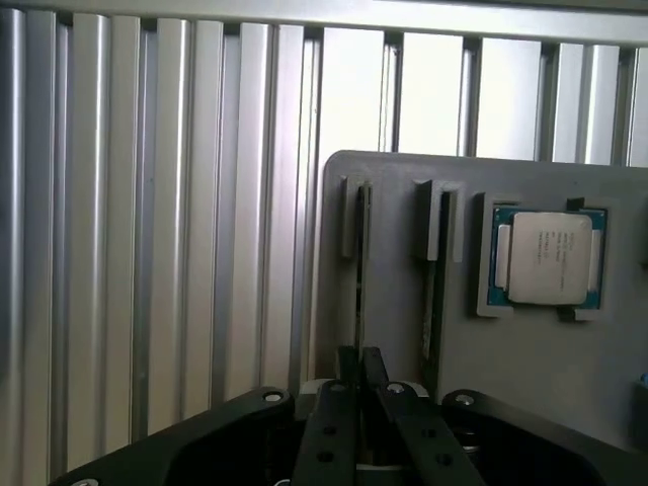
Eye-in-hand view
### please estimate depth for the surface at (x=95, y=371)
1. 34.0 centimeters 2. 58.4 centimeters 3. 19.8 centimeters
3.

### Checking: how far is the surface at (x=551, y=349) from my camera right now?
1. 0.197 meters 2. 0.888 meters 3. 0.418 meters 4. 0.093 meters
1.

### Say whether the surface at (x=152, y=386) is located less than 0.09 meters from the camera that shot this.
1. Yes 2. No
2.

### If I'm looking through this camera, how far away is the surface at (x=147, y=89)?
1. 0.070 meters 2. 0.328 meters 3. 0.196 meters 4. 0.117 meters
3.

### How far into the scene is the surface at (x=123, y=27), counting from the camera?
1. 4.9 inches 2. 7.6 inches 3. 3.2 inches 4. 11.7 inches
2.

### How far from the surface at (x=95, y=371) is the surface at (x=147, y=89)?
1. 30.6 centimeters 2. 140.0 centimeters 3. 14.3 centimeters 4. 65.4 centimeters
3.

